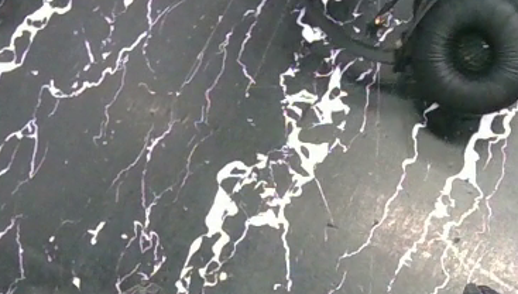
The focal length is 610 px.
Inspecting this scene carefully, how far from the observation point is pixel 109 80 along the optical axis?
0.445 m

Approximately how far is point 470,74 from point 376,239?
0.114 m

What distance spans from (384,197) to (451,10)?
4.65 inches

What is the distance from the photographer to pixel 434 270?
0.358 m

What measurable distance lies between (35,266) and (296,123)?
19.7cm

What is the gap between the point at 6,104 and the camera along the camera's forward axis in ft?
1.506

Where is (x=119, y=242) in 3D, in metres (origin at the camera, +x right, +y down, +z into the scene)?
(-0.090, 0.063, 0.411)

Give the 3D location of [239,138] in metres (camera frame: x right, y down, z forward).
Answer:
(-0.012, -0.005, 0.411)

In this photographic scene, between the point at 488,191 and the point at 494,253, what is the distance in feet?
0.127

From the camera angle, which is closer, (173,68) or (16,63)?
(173,68)

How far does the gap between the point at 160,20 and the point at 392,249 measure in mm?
226

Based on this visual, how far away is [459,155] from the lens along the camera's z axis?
1.225 feet

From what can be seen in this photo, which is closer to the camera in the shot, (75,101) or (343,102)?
(343,102)

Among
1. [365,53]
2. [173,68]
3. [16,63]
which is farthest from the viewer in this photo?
[16,63]

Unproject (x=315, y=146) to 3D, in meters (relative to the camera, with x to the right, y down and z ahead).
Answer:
(0.037, 0.000, 0.397)

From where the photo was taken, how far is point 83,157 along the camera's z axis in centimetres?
43.4

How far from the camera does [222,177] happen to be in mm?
406

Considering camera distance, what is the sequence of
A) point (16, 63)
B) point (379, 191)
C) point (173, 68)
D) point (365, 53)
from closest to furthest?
point (379, 191) < point (365, 53) < point (173, 68) < point (16, 63)

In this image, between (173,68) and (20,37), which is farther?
(20,37)

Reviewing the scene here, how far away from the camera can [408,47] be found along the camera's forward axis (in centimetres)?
34.4

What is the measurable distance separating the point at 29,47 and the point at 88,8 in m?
0.050

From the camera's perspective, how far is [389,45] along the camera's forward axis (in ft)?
1.327

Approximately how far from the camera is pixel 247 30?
1.416 feet
